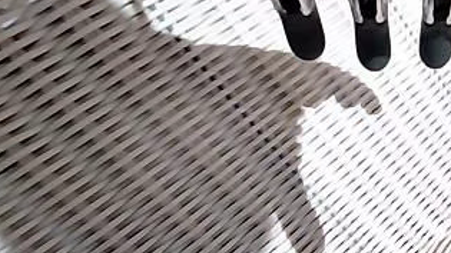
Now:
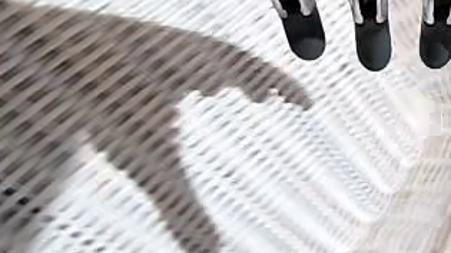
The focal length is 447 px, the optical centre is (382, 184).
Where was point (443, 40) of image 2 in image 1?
on the gripper
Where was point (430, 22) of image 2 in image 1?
on the gripper
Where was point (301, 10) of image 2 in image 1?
on the gripper
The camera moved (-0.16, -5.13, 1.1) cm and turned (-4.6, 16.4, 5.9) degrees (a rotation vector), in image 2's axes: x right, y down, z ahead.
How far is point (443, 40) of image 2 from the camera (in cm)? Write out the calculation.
In image 1: it moves with the camera, so can't triangulate
Estimated depth: about 15.3 cm
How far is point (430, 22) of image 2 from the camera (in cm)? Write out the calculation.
In image 1: it moves with the camera, so can't triangulate
Estimated depth: about 14.8 cm
